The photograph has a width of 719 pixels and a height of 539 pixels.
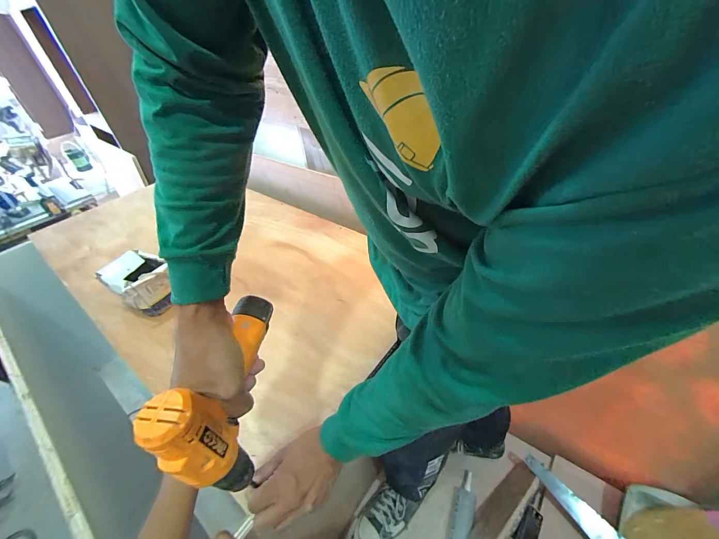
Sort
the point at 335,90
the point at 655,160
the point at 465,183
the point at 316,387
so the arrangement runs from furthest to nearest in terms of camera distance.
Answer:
the point at 316,387, the point at 335,90, the point at 465,183, the point at 655,160

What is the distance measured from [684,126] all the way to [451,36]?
0.076m

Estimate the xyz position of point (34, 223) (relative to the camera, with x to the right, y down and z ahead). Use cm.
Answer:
(-199.6, -28.4, 190.8)

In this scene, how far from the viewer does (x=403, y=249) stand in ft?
1.131

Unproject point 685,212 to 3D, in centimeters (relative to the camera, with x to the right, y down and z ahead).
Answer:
(9.2, -1.6, 8.7)

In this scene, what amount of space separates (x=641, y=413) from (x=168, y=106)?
1.088 m

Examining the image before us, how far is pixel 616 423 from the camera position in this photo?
0.790 metres

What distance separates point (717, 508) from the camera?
29.68 inches

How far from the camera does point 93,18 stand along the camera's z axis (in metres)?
1.271

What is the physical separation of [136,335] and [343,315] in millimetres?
460

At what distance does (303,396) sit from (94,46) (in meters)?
1.715

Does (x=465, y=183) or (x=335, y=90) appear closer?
(x=465, y=183)

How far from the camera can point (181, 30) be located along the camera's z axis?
25.4 centimetres

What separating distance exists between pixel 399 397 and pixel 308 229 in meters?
0.683

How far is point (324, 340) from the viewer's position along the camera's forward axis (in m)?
0.639

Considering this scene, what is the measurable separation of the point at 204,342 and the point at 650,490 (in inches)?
46.30

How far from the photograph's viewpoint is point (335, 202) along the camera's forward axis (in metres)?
1.095

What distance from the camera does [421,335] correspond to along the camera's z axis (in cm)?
34.4

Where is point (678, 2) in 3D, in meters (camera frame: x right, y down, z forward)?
(0.077, -0.064, 0.075)

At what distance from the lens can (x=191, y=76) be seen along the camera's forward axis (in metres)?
0.278

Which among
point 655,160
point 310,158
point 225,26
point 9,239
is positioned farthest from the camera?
point 9,239

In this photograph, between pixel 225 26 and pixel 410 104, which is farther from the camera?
pixel 225 26
